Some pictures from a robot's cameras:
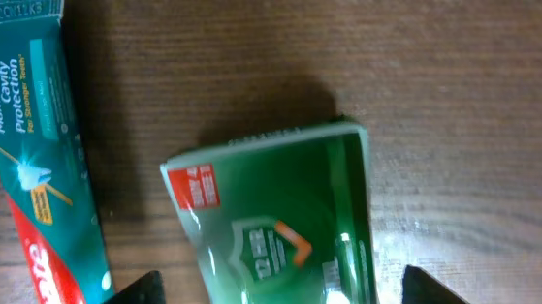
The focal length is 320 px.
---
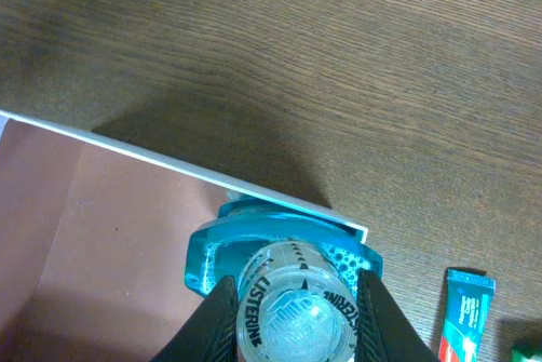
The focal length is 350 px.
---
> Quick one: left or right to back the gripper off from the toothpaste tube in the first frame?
right
